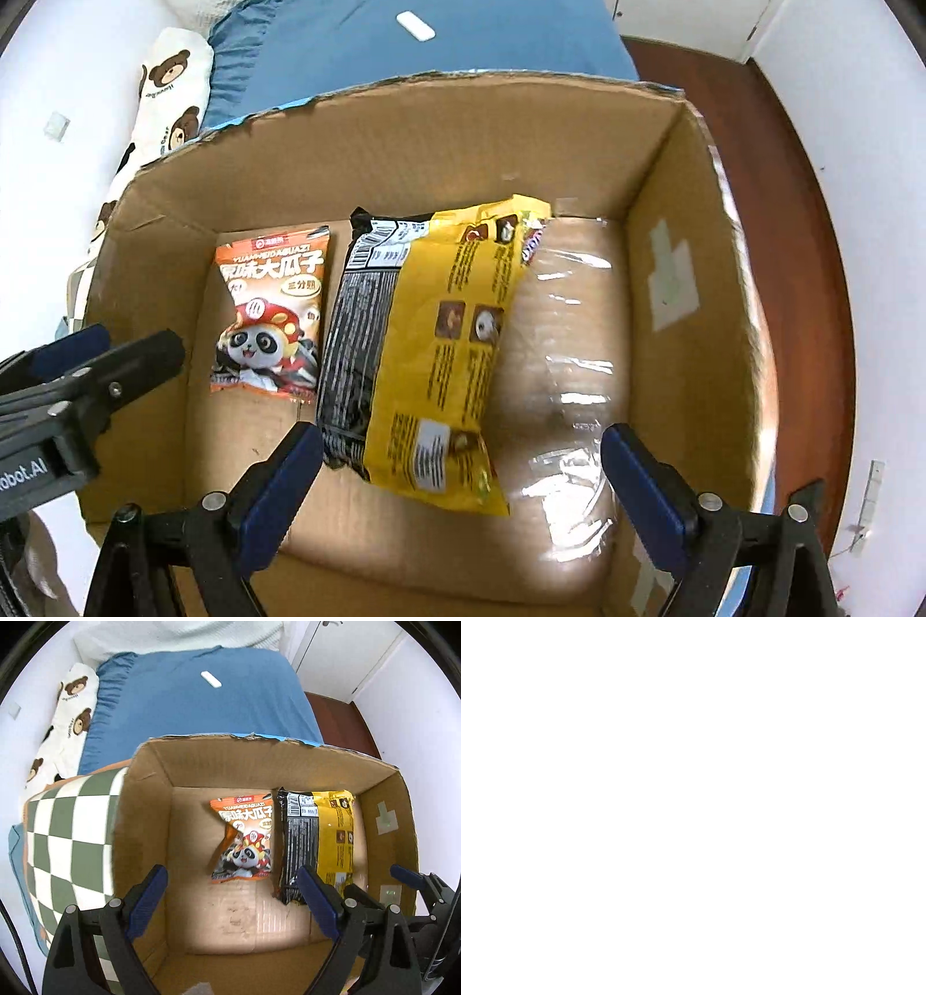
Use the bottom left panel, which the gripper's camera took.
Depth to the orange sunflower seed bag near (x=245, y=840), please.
~0.185 metres.
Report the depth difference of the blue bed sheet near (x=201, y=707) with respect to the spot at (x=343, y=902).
~0.615 metres.
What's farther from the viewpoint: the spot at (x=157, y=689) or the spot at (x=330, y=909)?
The spot at (x=157, y=689).
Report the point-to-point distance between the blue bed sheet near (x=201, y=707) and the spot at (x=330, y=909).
~0.832 metres.
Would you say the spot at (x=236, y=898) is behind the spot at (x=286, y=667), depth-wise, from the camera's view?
No.
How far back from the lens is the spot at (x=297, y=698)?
~0.736 metres.
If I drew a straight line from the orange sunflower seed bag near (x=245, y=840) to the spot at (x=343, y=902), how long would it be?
~0.126 metres.
